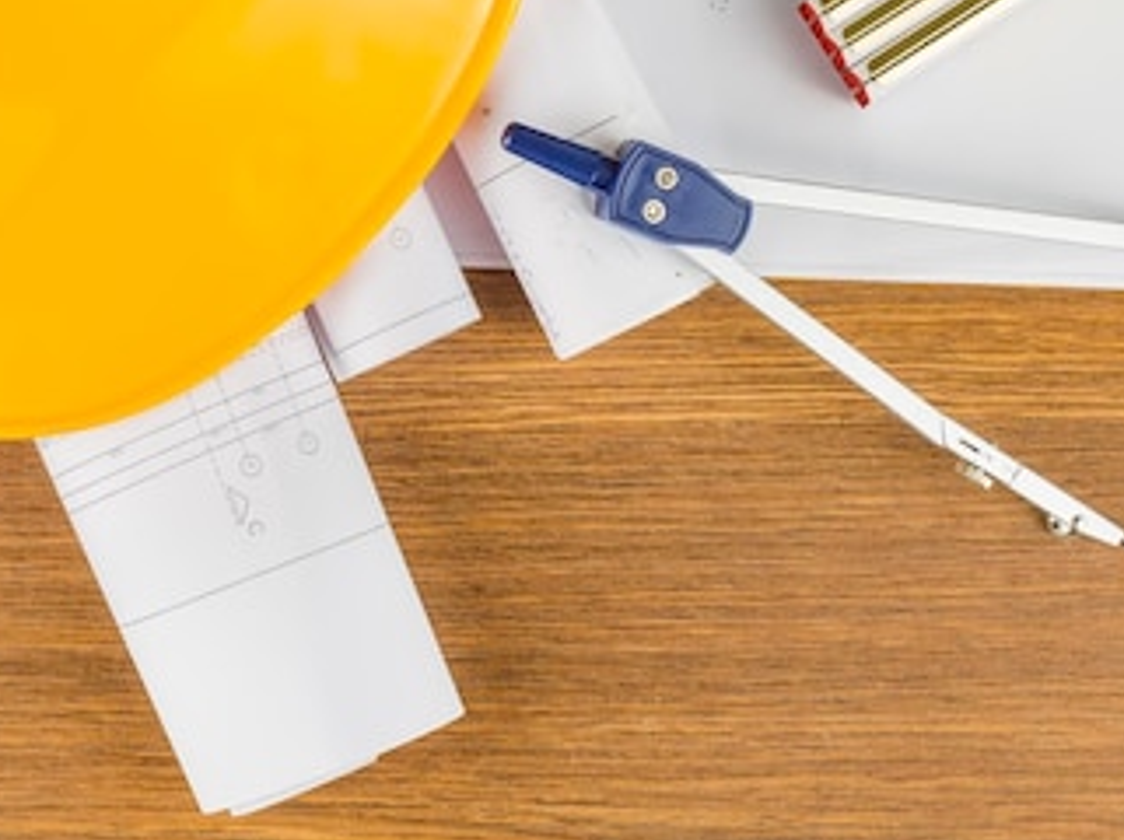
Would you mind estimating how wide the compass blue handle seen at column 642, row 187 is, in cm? 1.5 cm.
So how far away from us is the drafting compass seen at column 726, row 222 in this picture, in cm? 51.9 cm.
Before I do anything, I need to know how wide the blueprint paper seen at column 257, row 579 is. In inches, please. 2.0 in.
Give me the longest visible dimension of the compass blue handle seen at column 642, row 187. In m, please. 0.047 m.
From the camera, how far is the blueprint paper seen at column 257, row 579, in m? 0.522 m.
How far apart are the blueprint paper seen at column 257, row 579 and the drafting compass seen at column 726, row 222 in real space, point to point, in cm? 10.6 cm.
